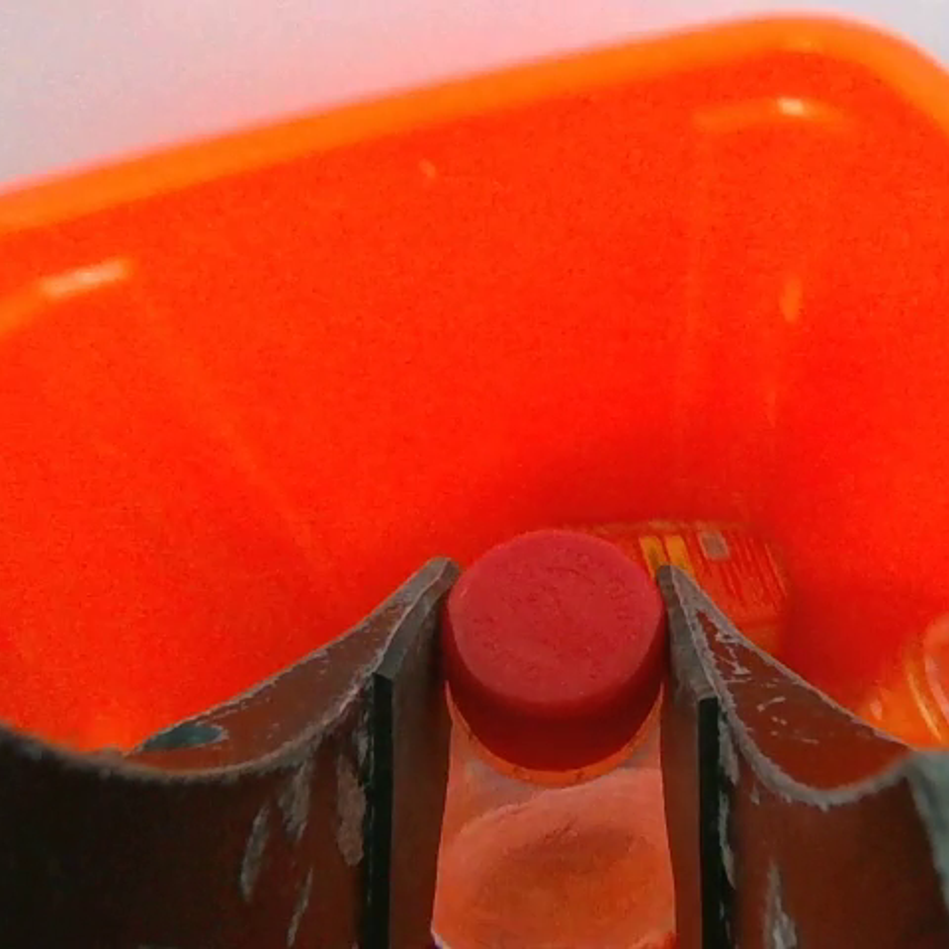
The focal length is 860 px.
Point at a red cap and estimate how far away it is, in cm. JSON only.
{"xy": [556, 607], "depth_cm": 11.7}
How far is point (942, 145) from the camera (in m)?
0.237
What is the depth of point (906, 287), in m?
0.266
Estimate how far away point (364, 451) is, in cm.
31.2
